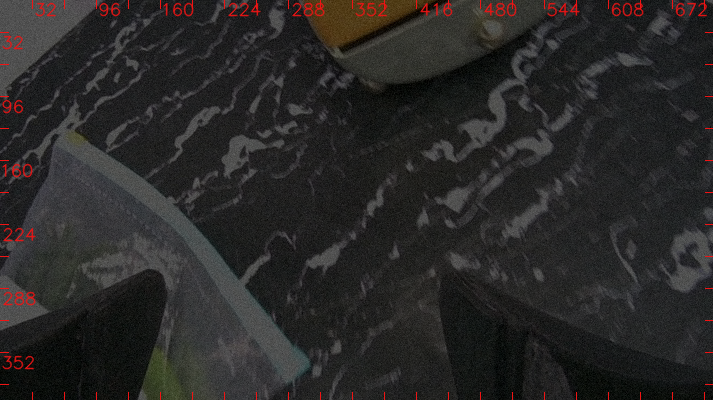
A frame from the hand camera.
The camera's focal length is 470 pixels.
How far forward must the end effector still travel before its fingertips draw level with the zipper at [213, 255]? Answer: ~8.8 centimetres.
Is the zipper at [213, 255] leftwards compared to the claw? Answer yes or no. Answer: Yes.
